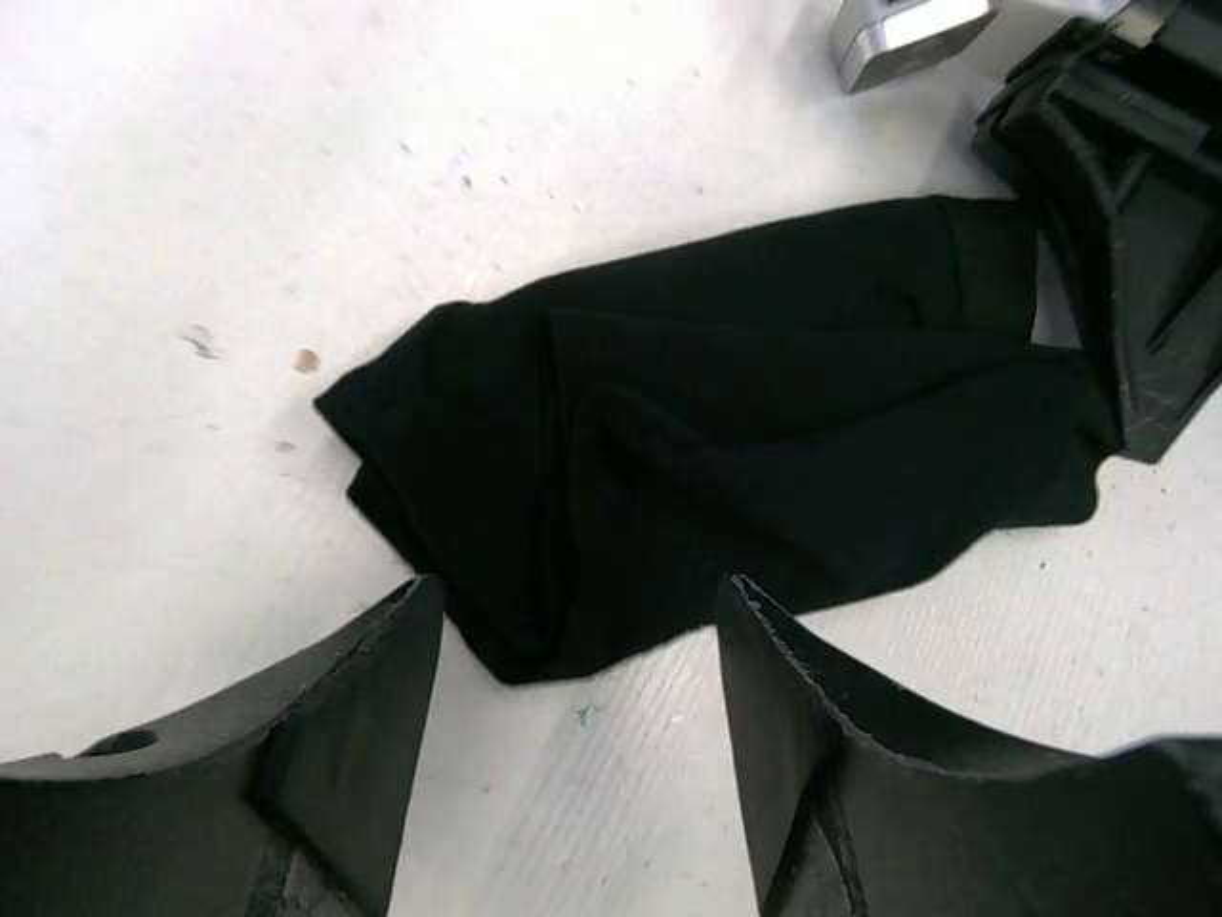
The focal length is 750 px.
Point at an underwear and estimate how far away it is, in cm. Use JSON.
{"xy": [726, 440], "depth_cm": 22.1}
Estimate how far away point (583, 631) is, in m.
0.205
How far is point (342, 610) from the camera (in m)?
0.198
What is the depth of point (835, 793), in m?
0.075
